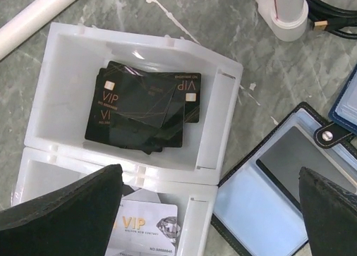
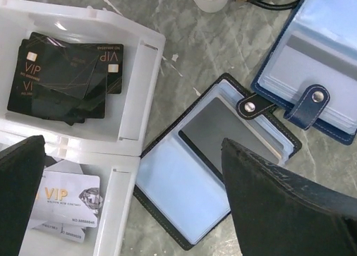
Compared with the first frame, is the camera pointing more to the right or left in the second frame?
right

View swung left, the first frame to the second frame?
no

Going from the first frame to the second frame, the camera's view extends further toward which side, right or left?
right

